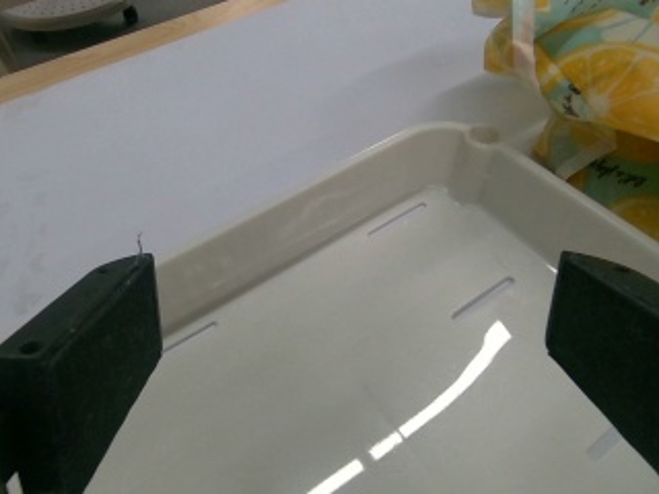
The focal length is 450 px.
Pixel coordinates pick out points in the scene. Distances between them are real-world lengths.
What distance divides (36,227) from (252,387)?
15.2 centimetres

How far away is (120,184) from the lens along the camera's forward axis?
24.4 cm

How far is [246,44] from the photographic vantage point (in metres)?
0.33

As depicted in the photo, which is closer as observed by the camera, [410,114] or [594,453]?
[594,453]

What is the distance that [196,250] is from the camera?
17.2cm

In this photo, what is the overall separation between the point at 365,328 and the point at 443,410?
0.04m

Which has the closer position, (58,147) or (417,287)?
(417,287)

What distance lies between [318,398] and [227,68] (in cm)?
24.4

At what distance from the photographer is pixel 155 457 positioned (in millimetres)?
156

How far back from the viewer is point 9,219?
0.23 m

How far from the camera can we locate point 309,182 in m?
0.19

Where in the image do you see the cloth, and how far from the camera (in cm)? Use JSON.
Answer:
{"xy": [633, 85], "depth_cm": 16.9}

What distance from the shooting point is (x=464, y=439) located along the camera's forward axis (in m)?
0.16

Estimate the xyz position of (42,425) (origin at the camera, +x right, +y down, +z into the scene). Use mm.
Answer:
(-39, 24, 58)

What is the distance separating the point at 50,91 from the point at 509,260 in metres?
0.32

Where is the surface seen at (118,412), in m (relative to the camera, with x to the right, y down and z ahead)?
(-0.037, 0.029, 0.075)

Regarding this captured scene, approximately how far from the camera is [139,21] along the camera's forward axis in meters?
1.60

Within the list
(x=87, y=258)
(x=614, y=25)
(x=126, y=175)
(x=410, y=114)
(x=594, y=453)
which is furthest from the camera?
(x=410, y=114)
